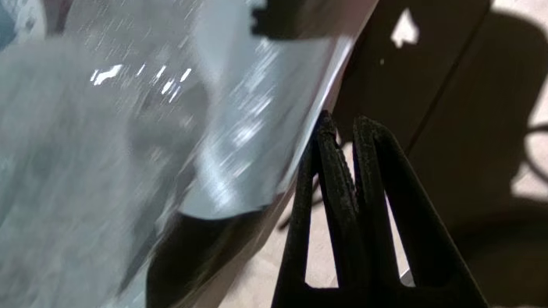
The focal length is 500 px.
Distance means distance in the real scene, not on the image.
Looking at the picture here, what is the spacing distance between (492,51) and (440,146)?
0.238 ft

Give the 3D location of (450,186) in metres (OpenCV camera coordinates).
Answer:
(0.124, 0.023, 0.346)

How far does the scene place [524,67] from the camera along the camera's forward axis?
315 mm

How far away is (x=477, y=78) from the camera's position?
32.5cm

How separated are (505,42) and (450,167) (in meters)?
0.091

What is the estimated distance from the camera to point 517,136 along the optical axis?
32.5cm

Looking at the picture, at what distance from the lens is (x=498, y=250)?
343mm

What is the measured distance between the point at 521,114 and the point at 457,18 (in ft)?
0.252

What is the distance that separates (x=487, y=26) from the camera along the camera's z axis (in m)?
0.317

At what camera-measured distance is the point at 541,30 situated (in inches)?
12.07

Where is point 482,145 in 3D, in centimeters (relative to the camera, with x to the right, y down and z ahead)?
(14.2, -0.6, 33.3)

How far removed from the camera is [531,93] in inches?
12.45

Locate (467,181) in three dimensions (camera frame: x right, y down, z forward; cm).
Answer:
(13.4, 1.9, 34.1)

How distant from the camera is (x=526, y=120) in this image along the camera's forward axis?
0.320m

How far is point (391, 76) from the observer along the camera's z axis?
0.344 metres
